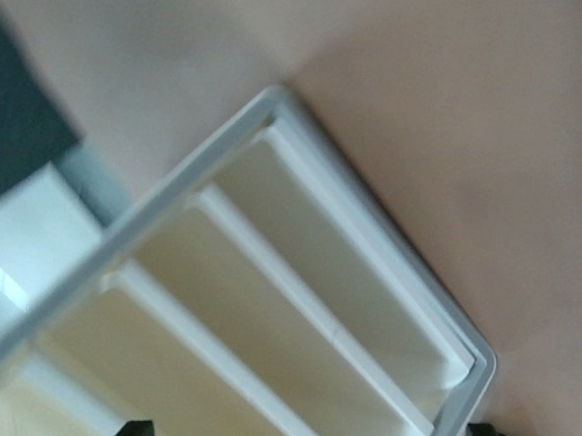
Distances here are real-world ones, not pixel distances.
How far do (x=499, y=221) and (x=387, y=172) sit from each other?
81 millimetres

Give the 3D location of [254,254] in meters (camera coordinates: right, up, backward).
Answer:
(-0.023, -0.024, -0.347)

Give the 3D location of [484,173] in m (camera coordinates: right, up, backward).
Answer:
(0.110, 0.025, -0.294)

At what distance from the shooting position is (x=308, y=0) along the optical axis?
0.300m

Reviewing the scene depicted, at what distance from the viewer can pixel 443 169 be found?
0.313m

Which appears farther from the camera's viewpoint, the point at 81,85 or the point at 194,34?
the point at 81,85

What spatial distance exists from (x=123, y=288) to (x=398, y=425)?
0.759ft

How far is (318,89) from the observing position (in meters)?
0.345

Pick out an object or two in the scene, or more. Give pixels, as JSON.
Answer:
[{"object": "drawer fronts", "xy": [271, 330]}]

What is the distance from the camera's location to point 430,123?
29.7 cm

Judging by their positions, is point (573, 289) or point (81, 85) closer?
point (573, 289)

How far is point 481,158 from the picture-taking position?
0.941ft

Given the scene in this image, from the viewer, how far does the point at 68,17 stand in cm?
51.7

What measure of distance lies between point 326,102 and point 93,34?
10.76 inches

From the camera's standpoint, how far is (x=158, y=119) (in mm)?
541

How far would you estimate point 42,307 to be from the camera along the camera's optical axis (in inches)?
10.93

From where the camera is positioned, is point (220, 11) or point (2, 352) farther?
point (220, 11)

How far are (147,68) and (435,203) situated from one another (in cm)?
28.6
